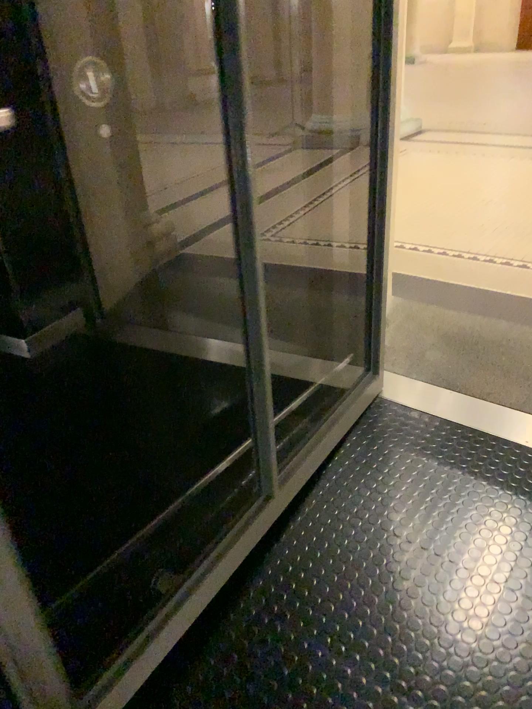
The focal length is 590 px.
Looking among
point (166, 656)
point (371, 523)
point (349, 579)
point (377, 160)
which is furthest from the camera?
point (377, 160)

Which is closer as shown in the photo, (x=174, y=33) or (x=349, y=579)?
(x=174, y=33)

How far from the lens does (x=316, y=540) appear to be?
148 cm

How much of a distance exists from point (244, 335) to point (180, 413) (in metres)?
0.25

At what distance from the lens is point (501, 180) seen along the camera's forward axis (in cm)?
422

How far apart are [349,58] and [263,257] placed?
66 centimetres

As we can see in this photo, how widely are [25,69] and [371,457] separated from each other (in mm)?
1314

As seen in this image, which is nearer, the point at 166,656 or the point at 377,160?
the point at 166,656

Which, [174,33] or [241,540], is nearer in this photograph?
[174,33]

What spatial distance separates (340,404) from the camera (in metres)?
1.82

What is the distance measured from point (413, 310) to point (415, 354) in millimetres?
406

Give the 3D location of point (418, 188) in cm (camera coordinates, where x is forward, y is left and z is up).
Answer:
(415, -108, 112)

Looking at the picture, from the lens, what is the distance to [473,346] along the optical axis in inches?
87.7

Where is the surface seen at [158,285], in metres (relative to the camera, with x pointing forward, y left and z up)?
(1.21, 0.22, 0.13)

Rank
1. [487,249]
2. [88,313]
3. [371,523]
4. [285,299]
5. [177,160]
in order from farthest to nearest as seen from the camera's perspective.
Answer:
[487,249] > [285,299] > [371,523] > [177,160] > [88,313]

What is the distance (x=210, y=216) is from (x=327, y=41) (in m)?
0.71

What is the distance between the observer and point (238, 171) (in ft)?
3.58

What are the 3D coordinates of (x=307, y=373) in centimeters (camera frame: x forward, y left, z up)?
(162, -12, -7)

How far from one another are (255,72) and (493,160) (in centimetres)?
388

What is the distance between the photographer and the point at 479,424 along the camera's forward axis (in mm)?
1806

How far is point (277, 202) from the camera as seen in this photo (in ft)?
4.51

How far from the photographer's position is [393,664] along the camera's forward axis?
119 centimetres

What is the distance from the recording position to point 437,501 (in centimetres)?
155
